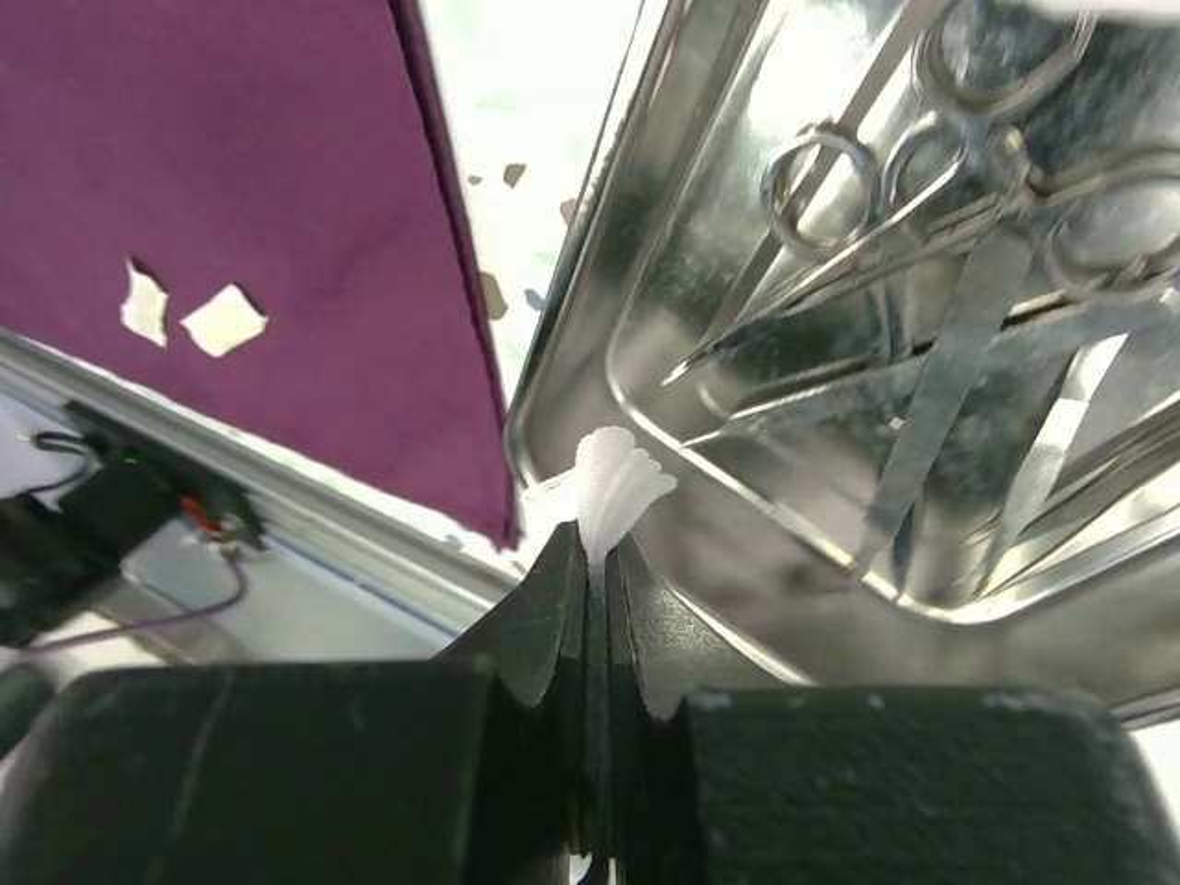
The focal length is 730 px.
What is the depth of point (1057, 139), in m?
0.13
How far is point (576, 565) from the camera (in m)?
0.12
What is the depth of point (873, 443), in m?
0.19
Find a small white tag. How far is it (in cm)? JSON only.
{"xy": [227, 321], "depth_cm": 33.6}
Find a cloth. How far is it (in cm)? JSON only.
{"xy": [211, 142], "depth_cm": 25.5}
